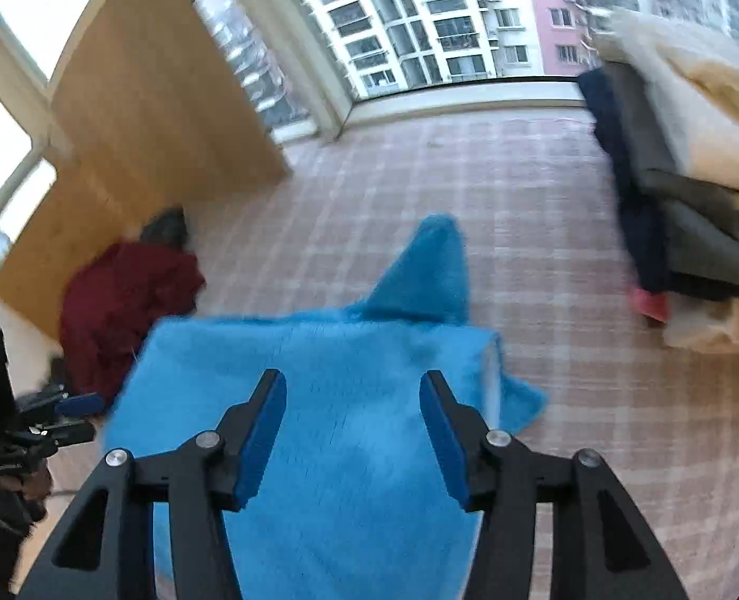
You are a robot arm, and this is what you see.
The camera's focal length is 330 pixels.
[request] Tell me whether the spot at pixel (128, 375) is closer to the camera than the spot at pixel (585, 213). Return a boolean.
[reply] false
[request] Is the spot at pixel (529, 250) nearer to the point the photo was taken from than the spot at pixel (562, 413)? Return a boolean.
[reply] false
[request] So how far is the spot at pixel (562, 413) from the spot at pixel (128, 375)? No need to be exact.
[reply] approximately 422 mm
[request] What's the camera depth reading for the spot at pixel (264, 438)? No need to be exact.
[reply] approximately 88 mm
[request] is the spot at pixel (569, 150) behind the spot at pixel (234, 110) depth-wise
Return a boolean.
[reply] false
